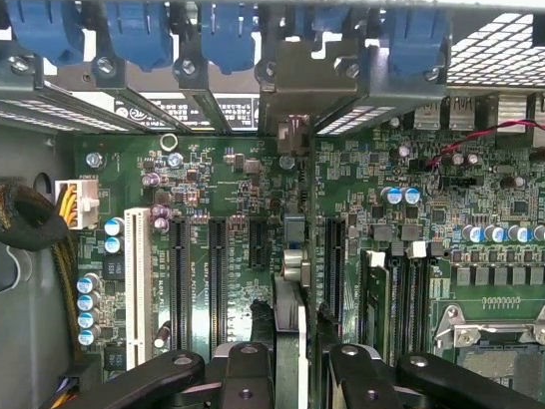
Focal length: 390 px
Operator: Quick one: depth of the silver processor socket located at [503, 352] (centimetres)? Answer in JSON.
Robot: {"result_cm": 21.8}
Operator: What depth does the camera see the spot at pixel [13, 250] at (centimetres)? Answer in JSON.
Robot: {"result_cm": 15.9}
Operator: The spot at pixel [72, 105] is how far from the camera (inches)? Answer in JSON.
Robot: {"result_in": 4.7}
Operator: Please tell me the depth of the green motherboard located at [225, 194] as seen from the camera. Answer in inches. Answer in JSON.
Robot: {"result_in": 8.2}
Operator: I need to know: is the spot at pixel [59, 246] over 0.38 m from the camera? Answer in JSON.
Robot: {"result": false}
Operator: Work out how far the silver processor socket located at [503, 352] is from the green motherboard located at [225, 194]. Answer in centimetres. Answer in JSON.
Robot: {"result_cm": 17.8}
